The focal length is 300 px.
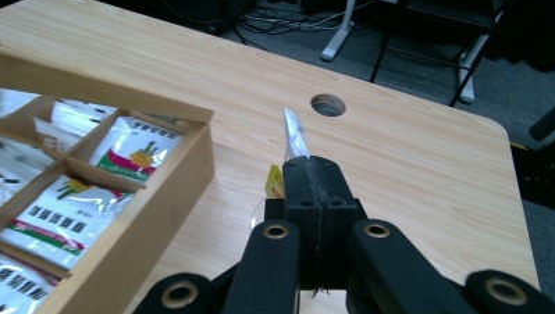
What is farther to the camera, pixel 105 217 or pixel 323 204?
pixel 105 217

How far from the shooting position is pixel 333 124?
0.396m

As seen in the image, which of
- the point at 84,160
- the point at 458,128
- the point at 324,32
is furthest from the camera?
the point at 324,32

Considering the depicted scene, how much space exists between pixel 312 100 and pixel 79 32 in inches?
14.89

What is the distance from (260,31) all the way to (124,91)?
184.6 cm

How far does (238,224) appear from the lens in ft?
0.949

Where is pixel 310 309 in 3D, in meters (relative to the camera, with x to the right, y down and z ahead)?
(0.028, 0.125, 0.246)

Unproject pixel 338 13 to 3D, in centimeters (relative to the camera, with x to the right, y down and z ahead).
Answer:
(41.6, -97.5, 204.1)

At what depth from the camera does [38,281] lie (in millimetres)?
180

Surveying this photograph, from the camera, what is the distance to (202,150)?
0.892 feet

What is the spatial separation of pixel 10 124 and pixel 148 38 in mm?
283

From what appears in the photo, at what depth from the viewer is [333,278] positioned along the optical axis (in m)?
0.079

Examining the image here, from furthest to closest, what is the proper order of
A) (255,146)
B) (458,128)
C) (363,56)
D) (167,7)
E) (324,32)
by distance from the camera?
(324,32)
(363,56)
(167,7)
(458,128)
(255,146)

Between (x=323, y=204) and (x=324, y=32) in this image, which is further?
(x=324, y=32)

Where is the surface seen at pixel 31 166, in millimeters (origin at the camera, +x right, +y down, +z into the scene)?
(-179, 7, 222)

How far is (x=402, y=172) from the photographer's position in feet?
1.154

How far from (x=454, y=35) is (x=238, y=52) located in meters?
1.978

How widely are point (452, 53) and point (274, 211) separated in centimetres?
228.4

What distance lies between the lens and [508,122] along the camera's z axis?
60.84 inches

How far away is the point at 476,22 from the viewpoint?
1.300 metres

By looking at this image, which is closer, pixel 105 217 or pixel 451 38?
pixel 105 217

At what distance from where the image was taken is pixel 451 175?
35.6 centimetres

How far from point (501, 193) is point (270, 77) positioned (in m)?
0.334
